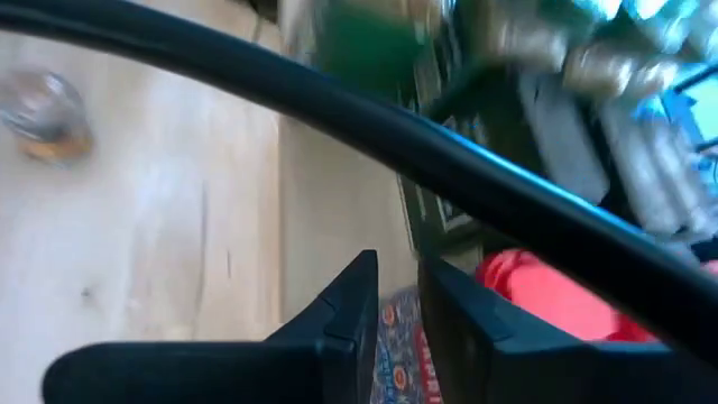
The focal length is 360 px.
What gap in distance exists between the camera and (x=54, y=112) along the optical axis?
216 millimetres

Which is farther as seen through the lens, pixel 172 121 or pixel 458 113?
pixel 172 121

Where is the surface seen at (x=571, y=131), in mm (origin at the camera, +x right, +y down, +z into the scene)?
(75, -26, 132)

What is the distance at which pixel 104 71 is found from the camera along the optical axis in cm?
29.1

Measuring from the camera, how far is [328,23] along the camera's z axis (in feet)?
0.42

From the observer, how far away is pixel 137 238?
0.26 metres

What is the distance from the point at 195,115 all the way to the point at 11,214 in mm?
142

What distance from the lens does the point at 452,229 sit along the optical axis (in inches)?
6.14

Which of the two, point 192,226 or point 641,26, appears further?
point 192,226

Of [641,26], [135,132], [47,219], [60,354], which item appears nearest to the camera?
[641,26]

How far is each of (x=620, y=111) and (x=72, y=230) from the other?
325mm

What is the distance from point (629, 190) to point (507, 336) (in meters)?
0.11

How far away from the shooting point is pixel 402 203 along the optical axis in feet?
0.60

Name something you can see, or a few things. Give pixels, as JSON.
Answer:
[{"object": "red tin", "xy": [527, 297]}]

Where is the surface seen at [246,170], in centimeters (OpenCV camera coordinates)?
(-10.3, -2.9, 31.5)

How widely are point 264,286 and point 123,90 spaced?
19.6cm

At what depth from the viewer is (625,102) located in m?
0.16

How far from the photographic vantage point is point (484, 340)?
61 millimetres
